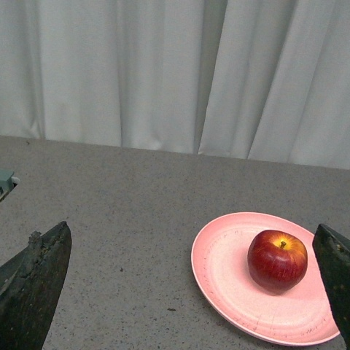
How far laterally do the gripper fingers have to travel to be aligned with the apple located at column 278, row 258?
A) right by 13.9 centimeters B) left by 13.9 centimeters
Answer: A
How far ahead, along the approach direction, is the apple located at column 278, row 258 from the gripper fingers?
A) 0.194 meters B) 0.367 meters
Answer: A
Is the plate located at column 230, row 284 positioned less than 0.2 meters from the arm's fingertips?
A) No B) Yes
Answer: A
